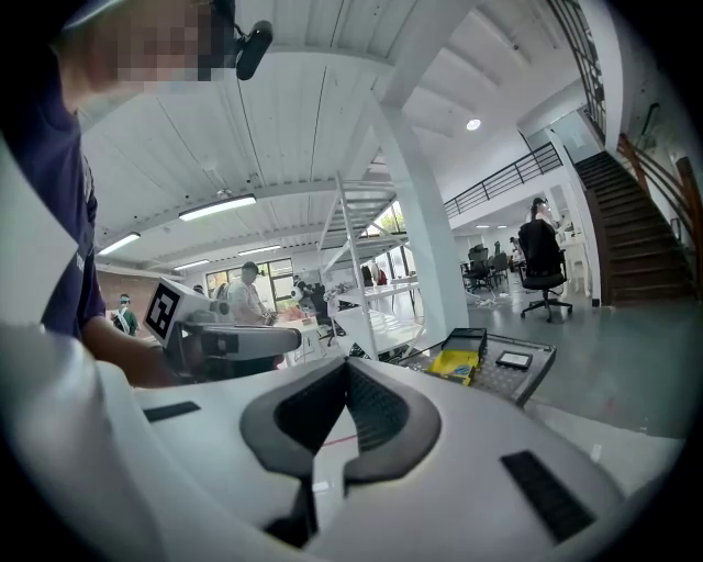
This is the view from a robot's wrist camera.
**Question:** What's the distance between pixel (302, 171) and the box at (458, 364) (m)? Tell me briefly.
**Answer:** ~2.78 metres

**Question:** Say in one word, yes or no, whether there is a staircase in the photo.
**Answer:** Yes

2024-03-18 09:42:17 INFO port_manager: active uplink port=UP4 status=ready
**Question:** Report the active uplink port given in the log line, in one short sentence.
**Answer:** The active uplink port is UP4.

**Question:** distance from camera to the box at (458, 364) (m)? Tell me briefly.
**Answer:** Estimated at 0.68 metres.

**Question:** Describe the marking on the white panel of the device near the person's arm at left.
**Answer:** It has a black-and-white square marker pattern, like a fiducial tag.

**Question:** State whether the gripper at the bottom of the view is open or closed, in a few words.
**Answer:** It is open.

